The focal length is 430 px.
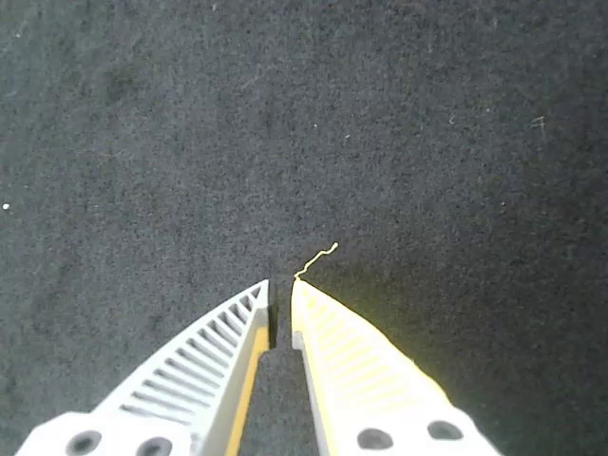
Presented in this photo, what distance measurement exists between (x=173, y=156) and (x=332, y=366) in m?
0.090

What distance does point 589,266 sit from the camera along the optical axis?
11.9 centimetres

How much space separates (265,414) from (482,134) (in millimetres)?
107

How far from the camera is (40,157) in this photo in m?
0.157

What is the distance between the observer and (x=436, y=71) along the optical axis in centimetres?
13.0

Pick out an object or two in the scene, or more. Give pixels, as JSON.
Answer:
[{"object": "short yellowish thread", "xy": [316, 256]}]

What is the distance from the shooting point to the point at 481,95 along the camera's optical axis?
127 mm

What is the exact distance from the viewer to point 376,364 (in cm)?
9.0

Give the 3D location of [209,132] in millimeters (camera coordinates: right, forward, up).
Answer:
(-28, 144, 30)

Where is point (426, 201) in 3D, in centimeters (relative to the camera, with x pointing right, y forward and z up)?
(3.9, 12.9, 0.6)

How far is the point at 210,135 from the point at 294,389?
0.086 meters

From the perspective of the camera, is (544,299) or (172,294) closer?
(544,299)

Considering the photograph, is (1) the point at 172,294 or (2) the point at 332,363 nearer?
(2) the point at 332,363

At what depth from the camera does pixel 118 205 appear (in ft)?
0.490

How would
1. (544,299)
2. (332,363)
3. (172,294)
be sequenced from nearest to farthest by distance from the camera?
(332,363)
(544,299)
(172,294)

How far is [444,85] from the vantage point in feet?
0.426

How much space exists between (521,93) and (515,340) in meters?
0.071

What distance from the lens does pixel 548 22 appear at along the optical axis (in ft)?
0.410
